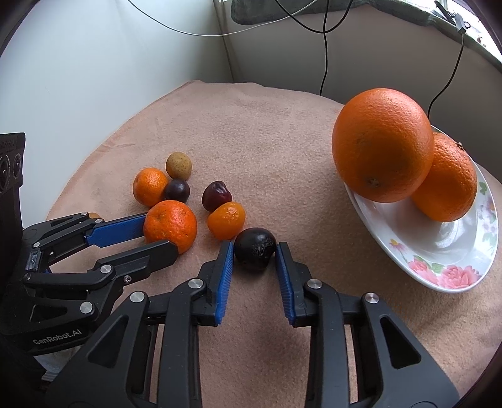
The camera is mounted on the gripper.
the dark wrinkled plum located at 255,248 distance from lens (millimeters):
112
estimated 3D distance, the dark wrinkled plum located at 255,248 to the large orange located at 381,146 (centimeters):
8.8
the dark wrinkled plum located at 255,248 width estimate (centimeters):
2.5
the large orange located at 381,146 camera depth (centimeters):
7.1
